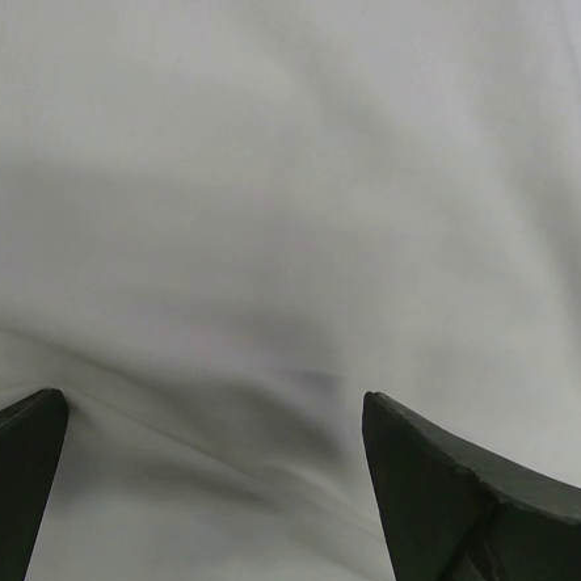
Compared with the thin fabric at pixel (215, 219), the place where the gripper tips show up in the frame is lower.
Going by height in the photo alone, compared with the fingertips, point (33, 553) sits lower.
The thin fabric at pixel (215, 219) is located 5 centimetres from the end effector's fingertips.
